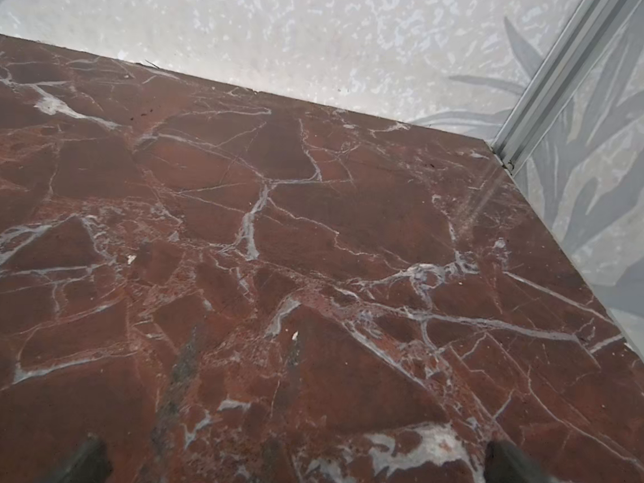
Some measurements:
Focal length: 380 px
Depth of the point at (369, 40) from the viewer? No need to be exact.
42 cm

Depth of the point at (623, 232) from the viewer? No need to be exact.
39 cm

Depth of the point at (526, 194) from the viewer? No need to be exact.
51 cm

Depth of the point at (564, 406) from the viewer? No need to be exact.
24 cm

